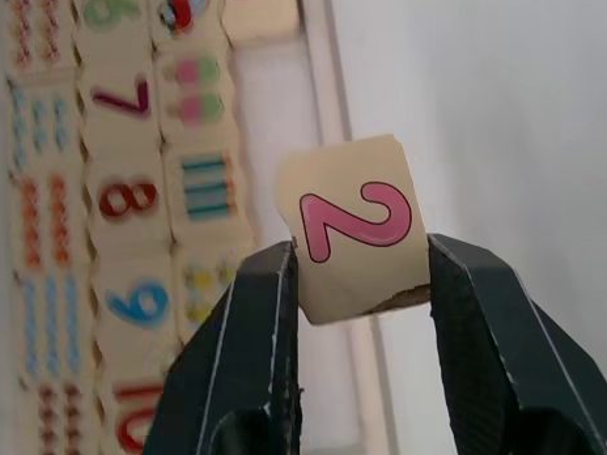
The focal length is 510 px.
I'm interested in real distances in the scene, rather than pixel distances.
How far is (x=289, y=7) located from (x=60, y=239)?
116 mm

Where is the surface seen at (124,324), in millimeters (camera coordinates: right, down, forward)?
(-61, 33, 174)

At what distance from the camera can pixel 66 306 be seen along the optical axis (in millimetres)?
176

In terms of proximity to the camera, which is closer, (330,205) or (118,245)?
(330,205)

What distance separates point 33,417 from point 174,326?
2.29 inches

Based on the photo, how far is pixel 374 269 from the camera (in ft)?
0.315

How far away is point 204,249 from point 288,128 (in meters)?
0.051

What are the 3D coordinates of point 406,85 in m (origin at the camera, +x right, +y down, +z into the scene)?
(0.037, -0.051, 0.181)

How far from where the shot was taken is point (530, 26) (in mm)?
180

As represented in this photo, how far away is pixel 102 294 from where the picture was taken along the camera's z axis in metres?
0.176

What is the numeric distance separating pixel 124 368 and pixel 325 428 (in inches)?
2.76

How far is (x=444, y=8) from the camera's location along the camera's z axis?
183 millimetres

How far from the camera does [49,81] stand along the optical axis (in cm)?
18.7

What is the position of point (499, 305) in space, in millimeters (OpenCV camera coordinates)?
(27, 11, 71)

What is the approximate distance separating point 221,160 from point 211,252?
0.032 meters

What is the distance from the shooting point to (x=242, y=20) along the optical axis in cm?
18.2

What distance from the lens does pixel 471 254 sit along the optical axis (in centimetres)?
8.7

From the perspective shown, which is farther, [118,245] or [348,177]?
[118,245]

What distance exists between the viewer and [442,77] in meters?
0.180

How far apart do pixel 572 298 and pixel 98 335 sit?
0.160 meters

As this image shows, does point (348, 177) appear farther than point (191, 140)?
No
